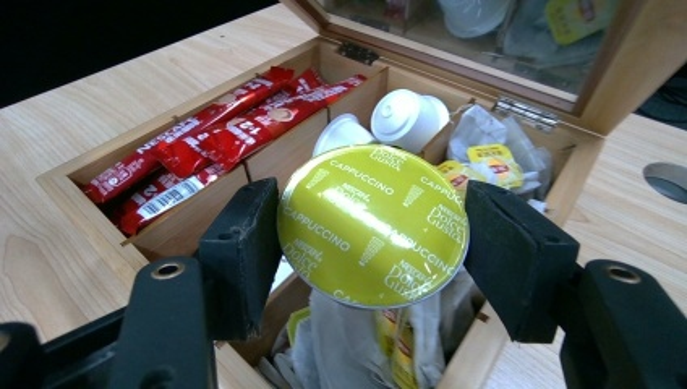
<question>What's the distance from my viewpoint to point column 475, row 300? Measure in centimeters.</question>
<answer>around 14.6 cm</answer>
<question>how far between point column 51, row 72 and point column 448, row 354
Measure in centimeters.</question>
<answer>around 92.4 cm</answer>
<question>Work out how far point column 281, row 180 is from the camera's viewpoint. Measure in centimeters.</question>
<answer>around 22.5 cm</answer>
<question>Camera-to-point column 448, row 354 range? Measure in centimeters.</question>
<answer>around 13.5 cm</answer>
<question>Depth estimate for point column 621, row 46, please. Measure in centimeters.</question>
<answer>around 11.8 cm</answer>
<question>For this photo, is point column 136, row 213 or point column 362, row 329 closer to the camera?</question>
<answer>point column 362, row 329</answer>
